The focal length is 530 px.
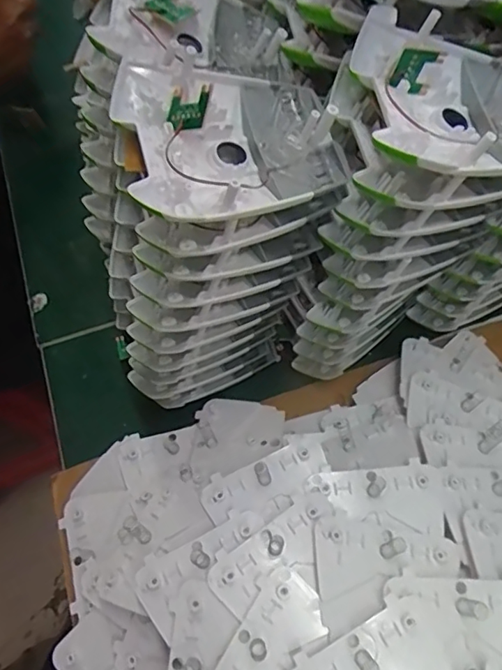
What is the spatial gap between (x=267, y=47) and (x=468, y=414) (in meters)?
0.280

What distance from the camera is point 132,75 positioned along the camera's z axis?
26.4 cm

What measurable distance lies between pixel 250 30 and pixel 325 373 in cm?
24.9

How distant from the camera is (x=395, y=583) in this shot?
29.5 cm

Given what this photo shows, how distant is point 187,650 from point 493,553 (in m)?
0.184

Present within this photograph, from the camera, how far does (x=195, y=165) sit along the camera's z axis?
27.6 cm

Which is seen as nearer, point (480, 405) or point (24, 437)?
point (480, 405)

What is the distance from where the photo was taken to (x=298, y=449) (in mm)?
351

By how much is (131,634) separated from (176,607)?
0.053 metres

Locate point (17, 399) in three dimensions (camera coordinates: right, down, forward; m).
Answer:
(-0.329, 0.091, 0.751)

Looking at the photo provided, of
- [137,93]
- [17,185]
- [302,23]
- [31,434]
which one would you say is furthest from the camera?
[31,434]

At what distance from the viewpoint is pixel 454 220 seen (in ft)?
0.992

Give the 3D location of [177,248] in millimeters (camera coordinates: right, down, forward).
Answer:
(-37, -44, 270)

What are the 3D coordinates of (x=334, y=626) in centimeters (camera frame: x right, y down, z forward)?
(4.6, 16.0, 29.4)

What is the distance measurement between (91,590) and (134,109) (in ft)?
0.968

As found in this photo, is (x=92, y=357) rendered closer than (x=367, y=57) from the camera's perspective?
No

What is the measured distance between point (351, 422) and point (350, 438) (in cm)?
1.8

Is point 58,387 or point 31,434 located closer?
point 58,387

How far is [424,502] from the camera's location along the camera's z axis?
32.8cm

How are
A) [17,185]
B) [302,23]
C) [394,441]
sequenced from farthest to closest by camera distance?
[17,185], [394,441], [302,23]

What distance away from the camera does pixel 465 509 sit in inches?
12.83

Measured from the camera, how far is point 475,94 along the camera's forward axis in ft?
0.931

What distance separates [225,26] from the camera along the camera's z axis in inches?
13.03
